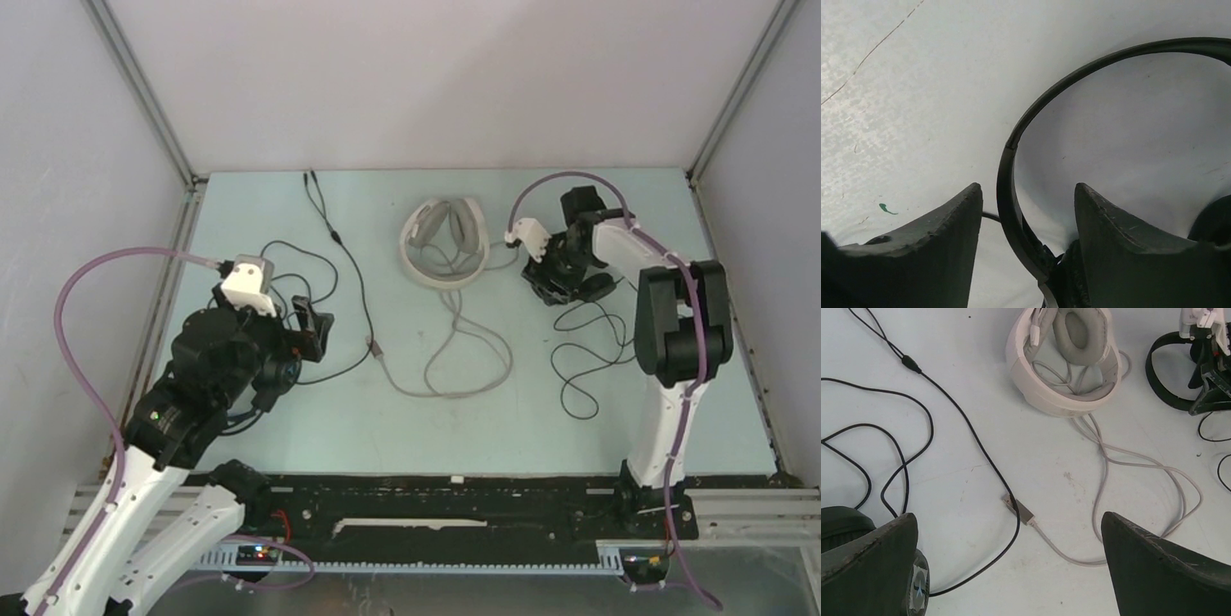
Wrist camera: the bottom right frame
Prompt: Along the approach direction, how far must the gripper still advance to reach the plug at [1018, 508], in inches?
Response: 6.2 inches.

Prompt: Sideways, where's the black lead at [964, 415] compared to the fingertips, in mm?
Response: Left: 71 millimeters.

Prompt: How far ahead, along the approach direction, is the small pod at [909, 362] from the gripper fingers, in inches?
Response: 14.2 inches.

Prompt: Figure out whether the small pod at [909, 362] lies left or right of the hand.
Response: Left.

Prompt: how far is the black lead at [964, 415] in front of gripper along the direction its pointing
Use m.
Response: 0.288 meters.

